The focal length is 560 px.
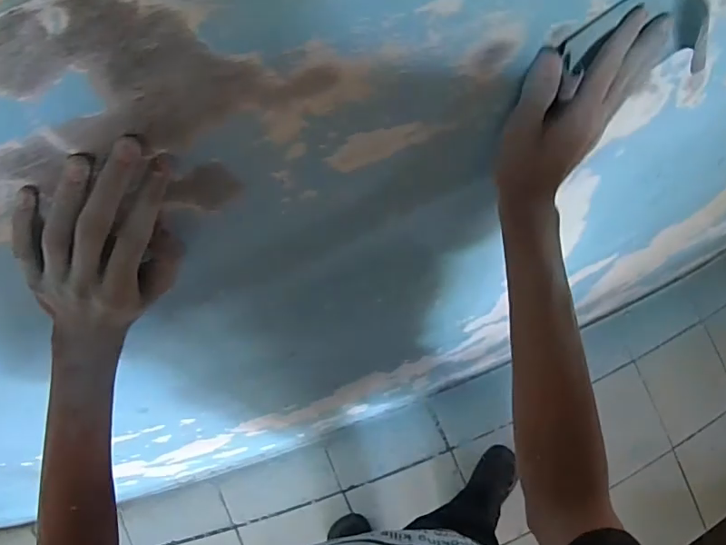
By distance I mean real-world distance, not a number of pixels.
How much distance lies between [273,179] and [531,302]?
0.20 metres

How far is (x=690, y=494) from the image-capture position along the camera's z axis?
1.38 m

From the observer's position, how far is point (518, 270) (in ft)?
1.28

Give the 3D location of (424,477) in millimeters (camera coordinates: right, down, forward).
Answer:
(158, 550, 1423)

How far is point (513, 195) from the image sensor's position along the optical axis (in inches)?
14.46

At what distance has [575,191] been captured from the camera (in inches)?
20.91

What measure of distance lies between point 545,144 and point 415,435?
4.071 feet

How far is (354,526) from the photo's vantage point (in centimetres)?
135.6

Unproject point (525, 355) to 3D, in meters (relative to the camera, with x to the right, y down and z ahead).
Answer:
(0.117, 0.061, 0.390)

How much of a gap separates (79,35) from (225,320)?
326 mm

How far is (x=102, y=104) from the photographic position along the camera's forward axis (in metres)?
0.21

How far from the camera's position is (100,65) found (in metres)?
0.20

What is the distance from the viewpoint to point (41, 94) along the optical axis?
19.3 cm

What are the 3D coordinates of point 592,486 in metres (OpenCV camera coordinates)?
(0.163, 0.158, 0.359)

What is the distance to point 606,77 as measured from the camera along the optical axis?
0.31m
